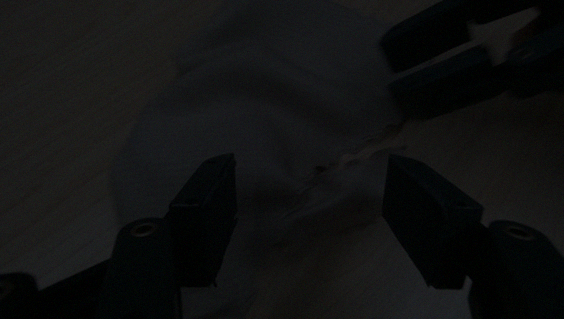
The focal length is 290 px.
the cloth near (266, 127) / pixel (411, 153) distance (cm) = 8.1
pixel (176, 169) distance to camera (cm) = 10.5
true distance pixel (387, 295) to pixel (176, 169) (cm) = 9.9
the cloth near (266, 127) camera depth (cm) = 12.7
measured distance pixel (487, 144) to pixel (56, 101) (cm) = 24.6
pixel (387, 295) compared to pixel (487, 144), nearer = pixel (387, 295)
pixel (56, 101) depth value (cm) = 16.7
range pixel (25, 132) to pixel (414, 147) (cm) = 21.1
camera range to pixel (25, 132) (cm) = 15.6
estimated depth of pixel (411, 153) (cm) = 15.4
